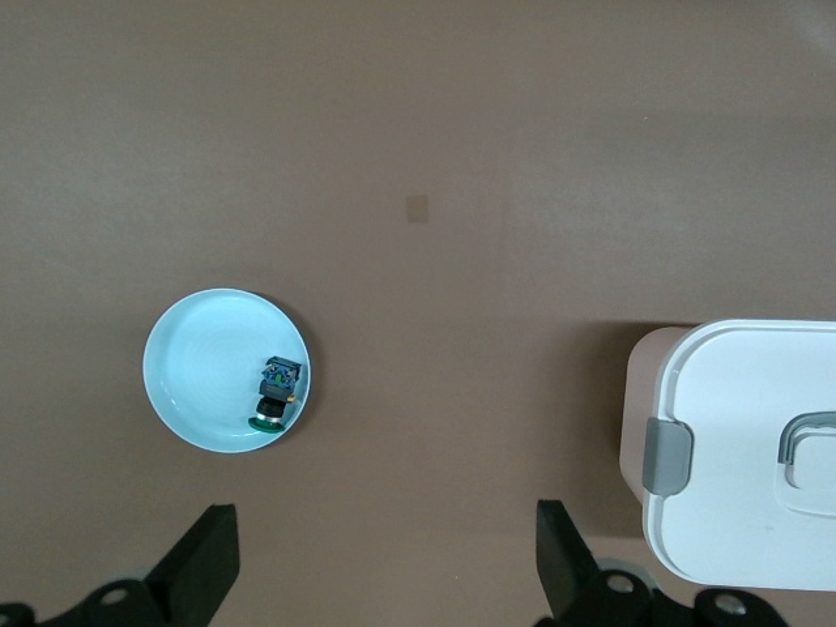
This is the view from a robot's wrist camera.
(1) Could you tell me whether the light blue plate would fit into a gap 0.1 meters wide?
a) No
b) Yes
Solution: a
